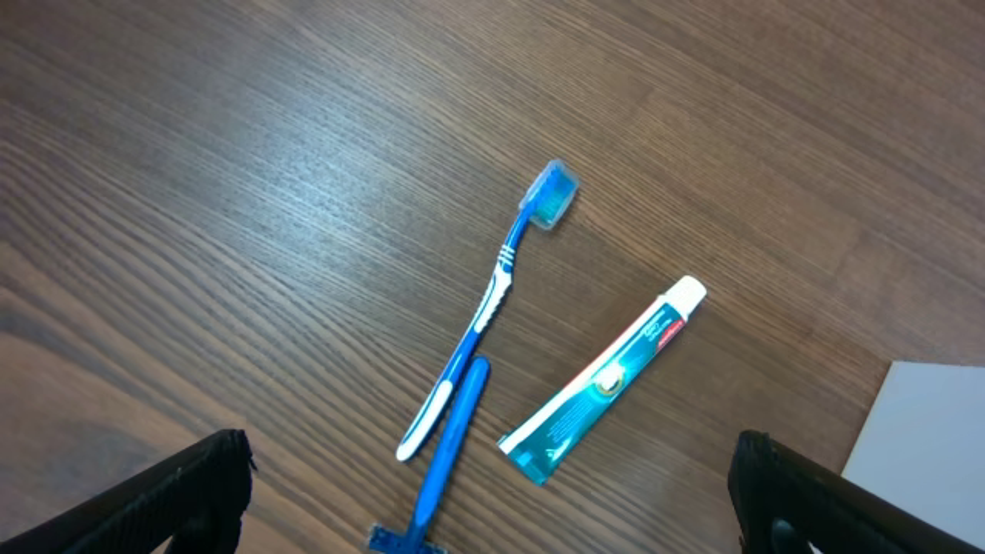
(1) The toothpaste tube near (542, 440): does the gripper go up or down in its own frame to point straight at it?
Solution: Down
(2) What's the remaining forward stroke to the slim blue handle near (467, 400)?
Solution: 14 centimetres
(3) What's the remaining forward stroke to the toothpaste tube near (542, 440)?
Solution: 13 centimetres
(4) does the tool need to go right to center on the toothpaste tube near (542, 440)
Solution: Yes
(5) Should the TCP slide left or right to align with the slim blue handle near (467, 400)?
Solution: Left
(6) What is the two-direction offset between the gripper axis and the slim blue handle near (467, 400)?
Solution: Left: 1 centimetre and down: 10 centimetres
